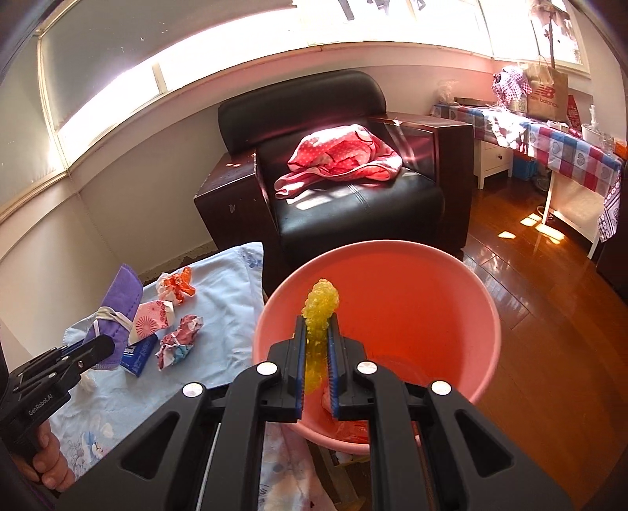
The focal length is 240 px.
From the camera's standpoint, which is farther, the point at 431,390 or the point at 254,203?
the point at 254,203

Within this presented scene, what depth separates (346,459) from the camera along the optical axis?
0.273 metres

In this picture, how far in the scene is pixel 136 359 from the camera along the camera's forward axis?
0.812ft

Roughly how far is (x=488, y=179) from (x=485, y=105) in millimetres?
541

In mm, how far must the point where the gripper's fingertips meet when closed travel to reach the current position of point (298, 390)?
58

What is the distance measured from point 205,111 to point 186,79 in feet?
0.819

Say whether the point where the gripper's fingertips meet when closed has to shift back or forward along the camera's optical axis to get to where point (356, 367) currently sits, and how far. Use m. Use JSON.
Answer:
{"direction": "back", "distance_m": 0.052}

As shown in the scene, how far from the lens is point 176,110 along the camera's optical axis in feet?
2.899

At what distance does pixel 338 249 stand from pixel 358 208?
45.3cm

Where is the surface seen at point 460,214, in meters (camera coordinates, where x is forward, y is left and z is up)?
(0.785, -0.547, 0.168)

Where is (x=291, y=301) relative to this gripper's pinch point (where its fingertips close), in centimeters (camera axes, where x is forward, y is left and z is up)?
(13.3, 2.7, -0.9)

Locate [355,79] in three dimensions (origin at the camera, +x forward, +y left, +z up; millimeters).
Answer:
(928, -196, 872)

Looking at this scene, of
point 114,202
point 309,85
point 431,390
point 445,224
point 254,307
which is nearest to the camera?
point 431,390

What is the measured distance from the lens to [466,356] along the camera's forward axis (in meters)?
0.207

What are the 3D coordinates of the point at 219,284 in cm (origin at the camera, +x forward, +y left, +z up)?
(34.6, 14.4, -3.8)

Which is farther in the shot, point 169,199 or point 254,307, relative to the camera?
point 169,199

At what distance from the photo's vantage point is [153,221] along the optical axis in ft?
3.881

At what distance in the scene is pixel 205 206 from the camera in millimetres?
576

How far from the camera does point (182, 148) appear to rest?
3.362 ft

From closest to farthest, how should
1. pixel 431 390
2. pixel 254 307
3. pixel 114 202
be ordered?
pixel 431 390 → pixel 254 307 → pixel 114 202

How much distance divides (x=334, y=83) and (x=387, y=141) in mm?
395

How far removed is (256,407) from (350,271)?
0.780 feet

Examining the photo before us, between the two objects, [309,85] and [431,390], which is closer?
[431,390]

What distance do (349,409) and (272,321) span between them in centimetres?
18.2

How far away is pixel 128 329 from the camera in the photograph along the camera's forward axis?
156 mm

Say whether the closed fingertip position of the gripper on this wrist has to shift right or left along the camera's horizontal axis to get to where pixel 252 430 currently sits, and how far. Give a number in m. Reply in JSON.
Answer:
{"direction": "left", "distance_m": 0.018}

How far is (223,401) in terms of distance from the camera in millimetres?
67
